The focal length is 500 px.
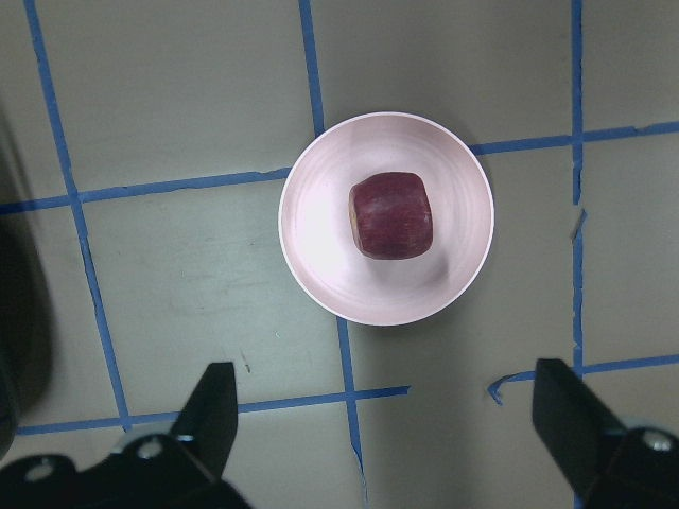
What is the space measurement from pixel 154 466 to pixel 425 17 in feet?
1.419

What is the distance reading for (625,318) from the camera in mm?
500

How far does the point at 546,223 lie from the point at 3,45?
20.29 inches

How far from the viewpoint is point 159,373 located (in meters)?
0.501

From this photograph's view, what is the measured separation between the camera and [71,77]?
0.436 m

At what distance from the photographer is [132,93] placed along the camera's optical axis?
441 millimetres

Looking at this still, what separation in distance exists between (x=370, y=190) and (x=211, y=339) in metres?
0.229

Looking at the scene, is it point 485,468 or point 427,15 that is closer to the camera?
point 427,15

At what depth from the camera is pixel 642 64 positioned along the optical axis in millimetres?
446

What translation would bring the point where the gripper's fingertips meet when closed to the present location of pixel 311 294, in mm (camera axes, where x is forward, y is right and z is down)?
(295, -45, -1)

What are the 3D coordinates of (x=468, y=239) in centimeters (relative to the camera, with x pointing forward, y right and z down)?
(46.3, 11.2, -1.3)

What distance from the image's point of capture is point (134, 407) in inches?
20.04

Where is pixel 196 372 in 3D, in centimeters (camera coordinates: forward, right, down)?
(50.2, -15.3, 12.1)

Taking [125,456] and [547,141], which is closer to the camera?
[125,456]

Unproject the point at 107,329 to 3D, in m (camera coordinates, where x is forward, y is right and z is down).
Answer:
(0.489, -0.237, 0.076)

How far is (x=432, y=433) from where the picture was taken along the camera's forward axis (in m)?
0.523

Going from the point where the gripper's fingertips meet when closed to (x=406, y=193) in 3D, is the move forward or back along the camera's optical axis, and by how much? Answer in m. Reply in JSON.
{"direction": "forward", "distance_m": 0.227}

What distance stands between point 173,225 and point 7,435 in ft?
0.806

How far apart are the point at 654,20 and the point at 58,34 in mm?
522

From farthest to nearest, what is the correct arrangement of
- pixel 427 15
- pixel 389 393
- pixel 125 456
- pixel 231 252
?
pixel 389 393 → pixel 231 252 → pixel 427 15 → pixel 125 456

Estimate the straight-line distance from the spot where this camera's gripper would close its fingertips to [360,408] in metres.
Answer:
0.376

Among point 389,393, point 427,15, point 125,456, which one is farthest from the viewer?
point 389,393

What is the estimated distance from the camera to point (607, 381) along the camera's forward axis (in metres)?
0.515

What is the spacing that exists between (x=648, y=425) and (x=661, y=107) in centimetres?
32.9

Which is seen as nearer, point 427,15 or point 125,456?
point 125,456

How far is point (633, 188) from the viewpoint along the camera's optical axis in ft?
1.543

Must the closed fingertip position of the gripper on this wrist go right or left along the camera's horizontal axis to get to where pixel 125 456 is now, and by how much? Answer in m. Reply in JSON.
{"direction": "left", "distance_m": 0.055}
